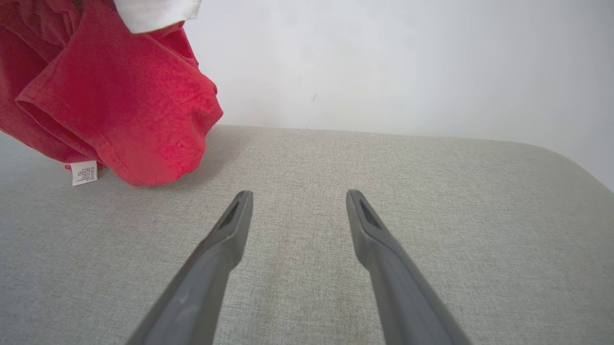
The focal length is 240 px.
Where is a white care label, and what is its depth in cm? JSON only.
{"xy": [84, 173], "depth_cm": 27.1}
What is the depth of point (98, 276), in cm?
17.4
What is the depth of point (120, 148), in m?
0.212
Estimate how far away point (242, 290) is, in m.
0.168
